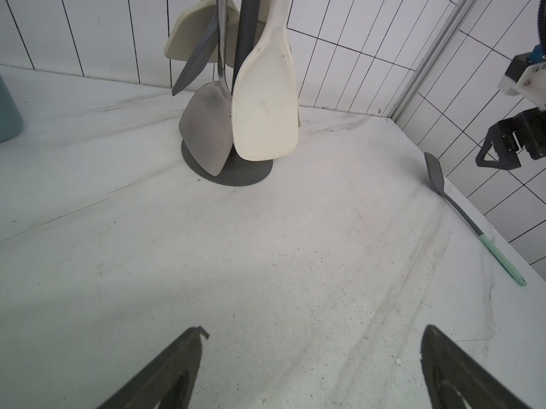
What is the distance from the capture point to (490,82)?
502 mm

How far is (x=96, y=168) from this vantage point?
0.983 ft

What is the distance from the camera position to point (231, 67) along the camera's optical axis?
28.9 cm

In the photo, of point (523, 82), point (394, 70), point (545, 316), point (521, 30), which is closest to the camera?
point (523, 82)

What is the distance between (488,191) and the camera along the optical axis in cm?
51.9

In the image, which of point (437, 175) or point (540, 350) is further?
point (437, 175)

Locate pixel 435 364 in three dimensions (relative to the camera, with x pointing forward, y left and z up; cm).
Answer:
(7.5, -5.8, -5.3)

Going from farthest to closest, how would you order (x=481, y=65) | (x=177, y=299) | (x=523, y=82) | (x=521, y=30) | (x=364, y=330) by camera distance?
1. (x=481, y=65)
2. (x=521, y=30)
3. (x=523, y=82)
4. (x=364, y=330)
5. (x=177, y=299)

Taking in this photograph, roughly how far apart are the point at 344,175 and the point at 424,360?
14.98 inches

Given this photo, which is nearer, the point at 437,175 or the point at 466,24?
the point at 437,175

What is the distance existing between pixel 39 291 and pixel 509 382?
515 mm

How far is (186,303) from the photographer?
9.13 inches

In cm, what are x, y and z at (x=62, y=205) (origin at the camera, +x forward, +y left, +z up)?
(26.3, 21.0, -0.1)

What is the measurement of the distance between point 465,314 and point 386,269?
132 mm

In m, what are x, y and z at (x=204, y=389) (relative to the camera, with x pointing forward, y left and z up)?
(0.196, 0.055, -0.142)

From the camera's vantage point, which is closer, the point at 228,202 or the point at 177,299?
the point at 177,299

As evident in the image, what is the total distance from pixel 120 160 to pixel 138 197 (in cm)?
6.1

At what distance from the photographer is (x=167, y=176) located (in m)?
0.321

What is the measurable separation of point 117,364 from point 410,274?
0.353m

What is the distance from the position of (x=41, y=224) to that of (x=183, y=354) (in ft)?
0.809

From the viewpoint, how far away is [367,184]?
17.23 inches

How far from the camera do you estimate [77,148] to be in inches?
12.24

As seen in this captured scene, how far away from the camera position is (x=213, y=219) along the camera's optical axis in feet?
0.978
